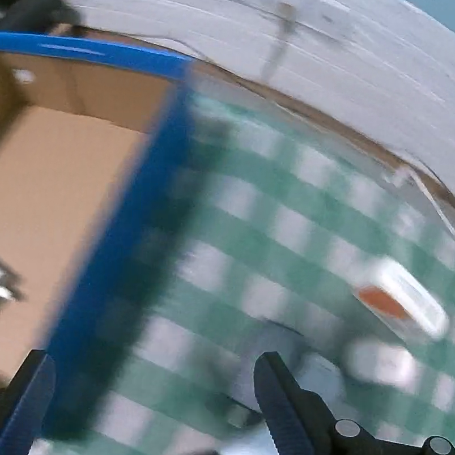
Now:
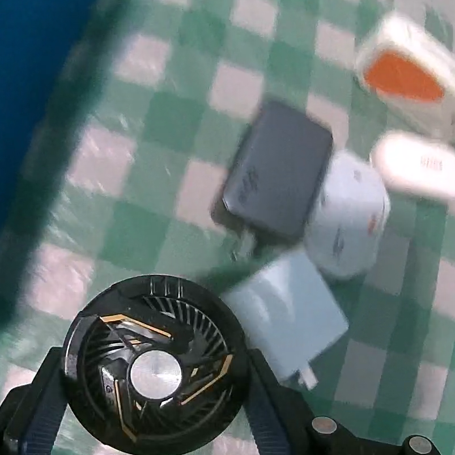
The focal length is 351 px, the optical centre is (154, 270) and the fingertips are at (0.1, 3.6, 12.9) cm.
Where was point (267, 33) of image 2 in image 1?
[296, 247]
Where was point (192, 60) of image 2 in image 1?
[236, 269]
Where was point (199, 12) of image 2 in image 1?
[249, 224]
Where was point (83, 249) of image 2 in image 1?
[140, 401]
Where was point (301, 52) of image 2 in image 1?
[316, 266]
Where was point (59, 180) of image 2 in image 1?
[127, 348]
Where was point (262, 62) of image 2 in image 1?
[286, 274]
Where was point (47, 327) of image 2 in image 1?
[108, 446]
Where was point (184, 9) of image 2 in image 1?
[239, 218]
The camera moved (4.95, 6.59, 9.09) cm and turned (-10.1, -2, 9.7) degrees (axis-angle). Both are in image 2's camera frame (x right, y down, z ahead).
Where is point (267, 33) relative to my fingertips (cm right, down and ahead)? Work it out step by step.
In image 1: (296, 247)
Lens distortion: too large to triangulate
Depth by eye ≈ 18.4 cm
Right of the camera ≈ 7.5 cm
Down from the camera ≈ -15.7 cm
Offset = (right, down, depth) - fingertips = (7.5, -15.7, 18.4) - (0.1, 3.6, 12.9) = (7.4, -19.3, 5.5) cm
Would closing now pinch that exact spot? no
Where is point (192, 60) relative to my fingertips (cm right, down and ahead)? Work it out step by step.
In image 1: (236, 269)
Lens distortion: too large to triangulate
Depth by eye ≈ 18.2 cm
Right of the camera ≈ 2.3 cm
Down from the camera ≈ -12.6 cm
Offset = (right, down, depth) - fingertips = (2.3, -12.6, 18.2) - (0.1, 3.6, 12.9) = (2.2, -16.2, 5.3) cm
Would closing now pinch that exact spot? no
